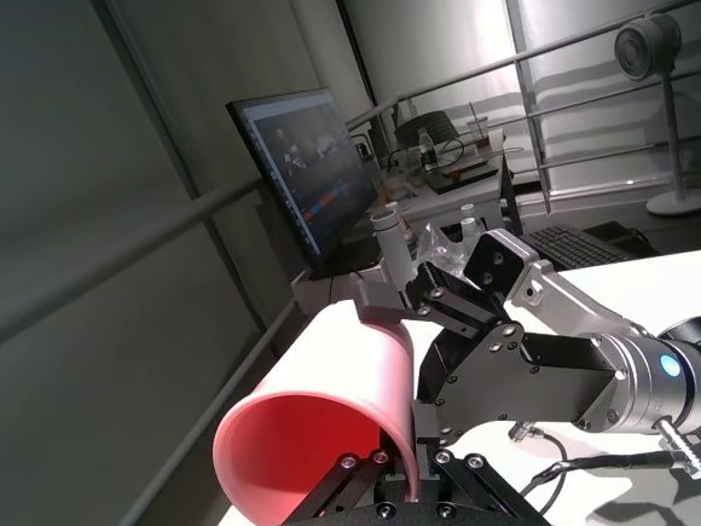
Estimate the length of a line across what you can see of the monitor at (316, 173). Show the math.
Actual size ≈ 36.8 cm
Edge pixels: (276, 96), (346, 231)
Apparent size = √((346 − 276)² + (231 − 96)²) = 152 px
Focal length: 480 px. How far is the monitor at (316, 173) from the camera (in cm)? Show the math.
Distance = focal length × actual size / apparent size = 480 × 36.8 / 152 = 116.2 cm
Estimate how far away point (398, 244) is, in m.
1.152
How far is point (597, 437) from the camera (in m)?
0.408
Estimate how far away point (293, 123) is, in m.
1.133
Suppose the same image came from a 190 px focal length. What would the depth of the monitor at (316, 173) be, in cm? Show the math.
Distance = focal length × actual size / apparent size = 190 × 36.8 / 152 = 46.0 cm
